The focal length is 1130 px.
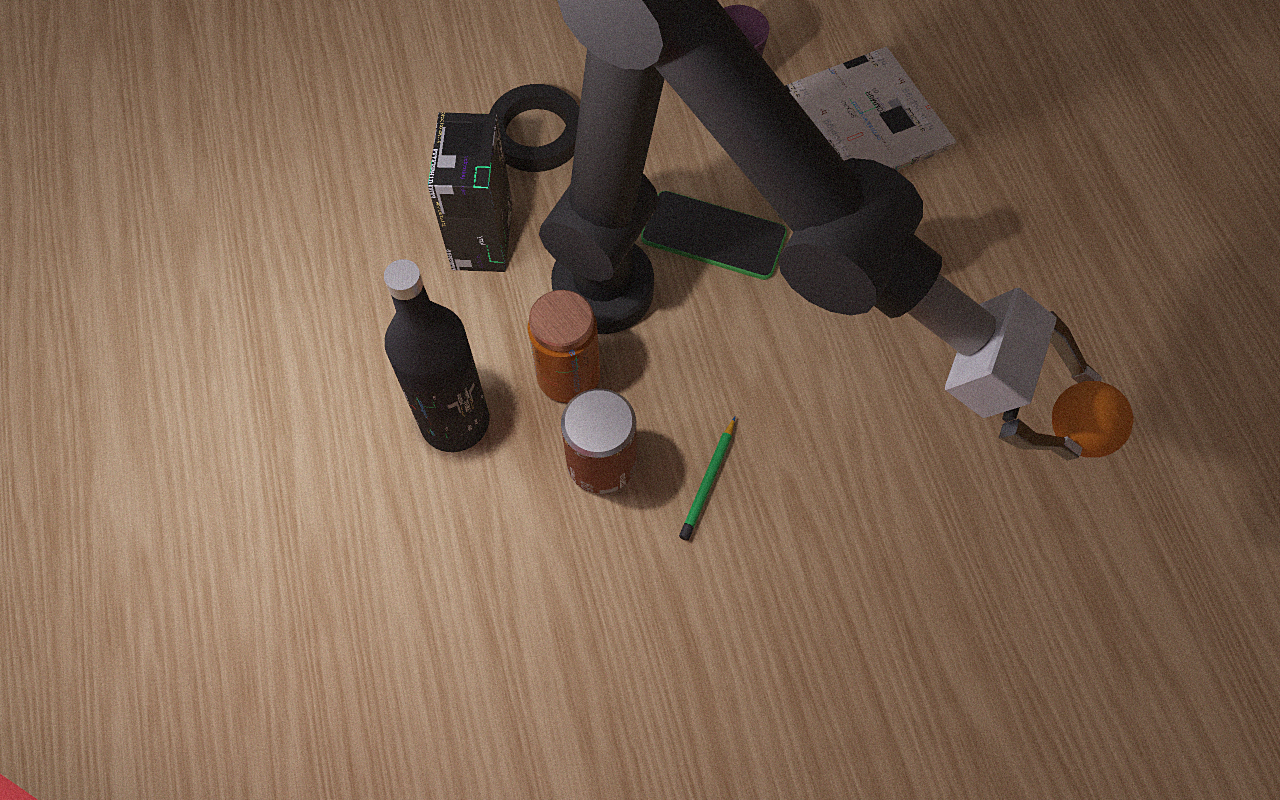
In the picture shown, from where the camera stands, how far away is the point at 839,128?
1.373 metres

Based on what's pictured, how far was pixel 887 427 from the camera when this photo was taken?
3.996 ft

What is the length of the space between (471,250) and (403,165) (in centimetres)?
18.4

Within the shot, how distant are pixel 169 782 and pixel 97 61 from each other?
0.905 meters

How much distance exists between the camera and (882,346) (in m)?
1.260

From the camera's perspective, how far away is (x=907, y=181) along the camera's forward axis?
2.997 ft

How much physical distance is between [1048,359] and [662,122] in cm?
53.8

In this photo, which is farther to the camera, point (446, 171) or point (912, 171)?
point (912, 171)

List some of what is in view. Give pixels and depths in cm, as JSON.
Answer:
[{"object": "marker", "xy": [707, 482], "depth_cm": 117.9}]

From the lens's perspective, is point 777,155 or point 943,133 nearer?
point 777,155

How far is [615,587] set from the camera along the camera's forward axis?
1.143 meters

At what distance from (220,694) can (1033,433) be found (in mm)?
800

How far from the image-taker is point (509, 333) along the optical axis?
1.266 meters

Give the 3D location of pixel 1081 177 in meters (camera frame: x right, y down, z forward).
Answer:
(0.532, -0.268, 1.357)

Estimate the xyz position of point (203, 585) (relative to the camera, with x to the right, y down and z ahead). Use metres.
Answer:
(-0.443, 0.188, 1.143)

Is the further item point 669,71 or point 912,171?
point 912,171

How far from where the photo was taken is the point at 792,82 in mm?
1418

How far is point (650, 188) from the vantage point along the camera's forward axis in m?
1.142
